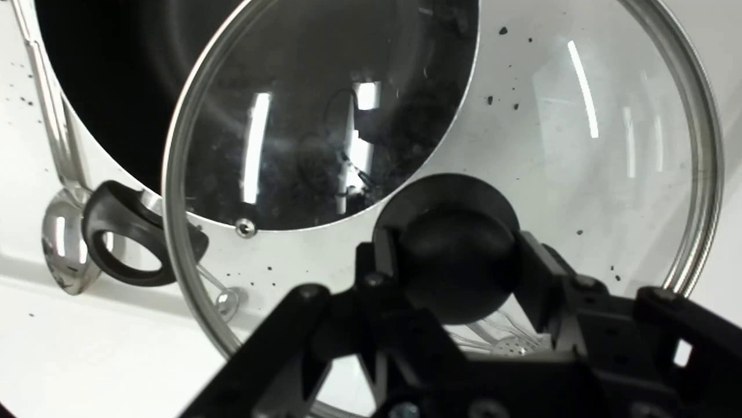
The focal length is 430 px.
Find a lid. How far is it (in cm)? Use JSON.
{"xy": [542, 96], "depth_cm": 34.5}
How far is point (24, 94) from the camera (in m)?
0.371
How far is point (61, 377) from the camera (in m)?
0.497
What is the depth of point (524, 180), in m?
0.375
